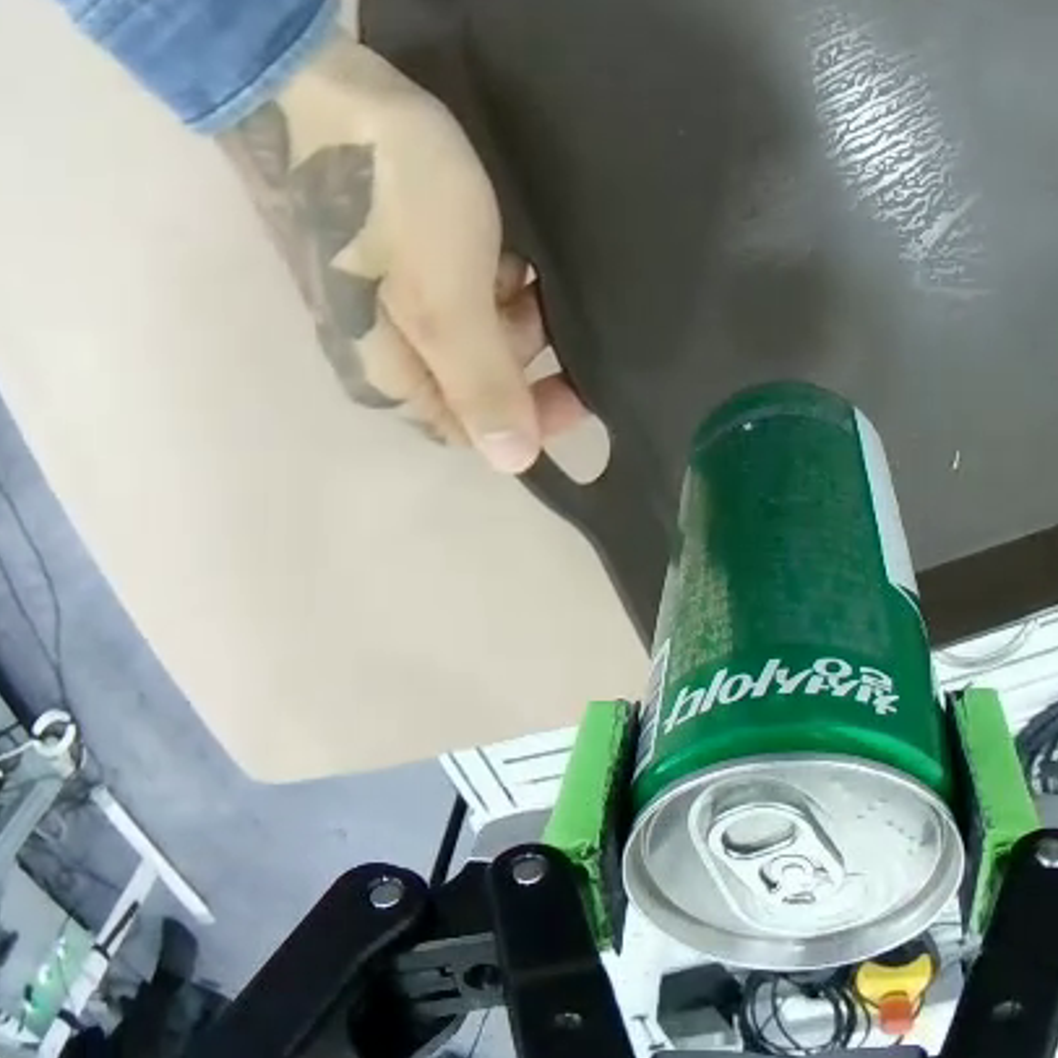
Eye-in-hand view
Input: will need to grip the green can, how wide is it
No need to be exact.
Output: 42 mm
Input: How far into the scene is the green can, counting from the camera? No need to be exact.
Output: 131 mm
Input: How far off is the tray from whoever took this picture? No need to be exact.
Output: 271 mm
